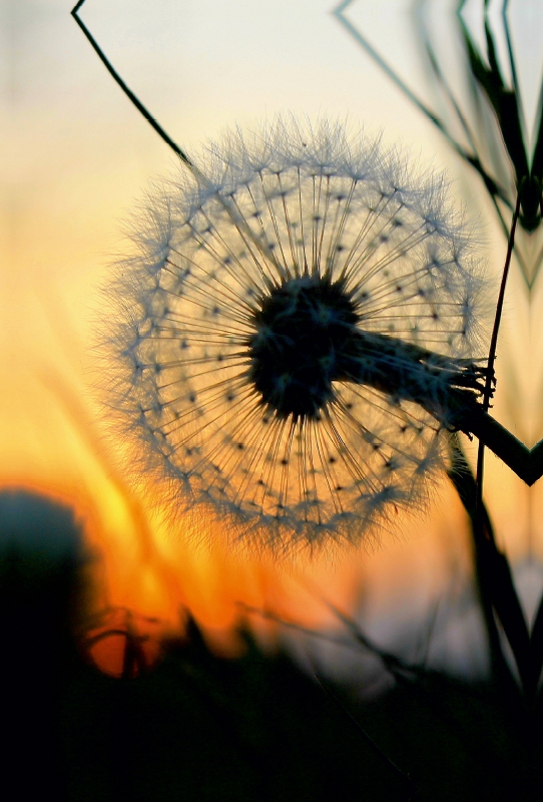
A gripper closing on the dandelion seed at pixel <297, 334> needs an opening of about 43 mm.
